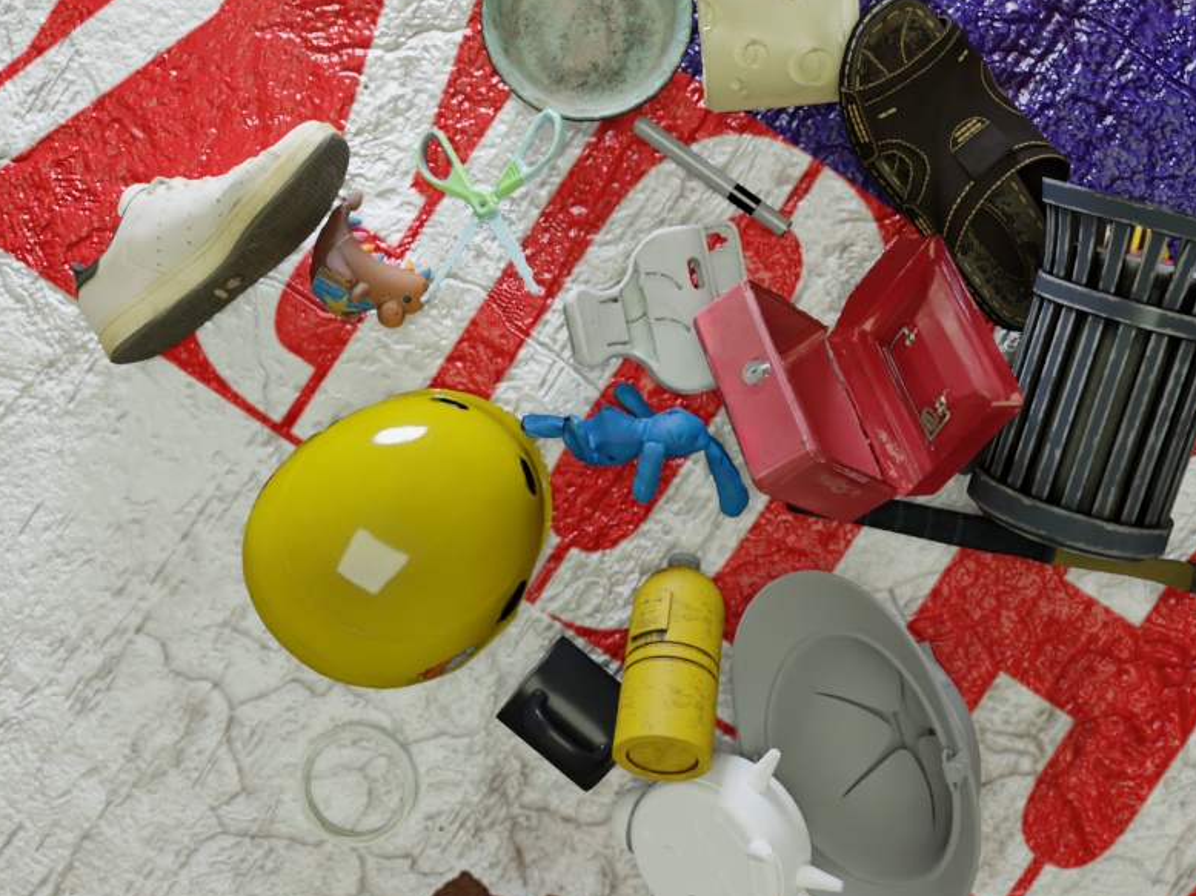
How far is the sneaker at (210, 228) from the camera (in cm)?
104.8
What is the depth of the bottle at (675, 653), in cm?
101.4
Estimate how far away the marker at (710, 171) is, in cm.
106.3
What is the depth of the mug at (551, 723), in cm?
102.4
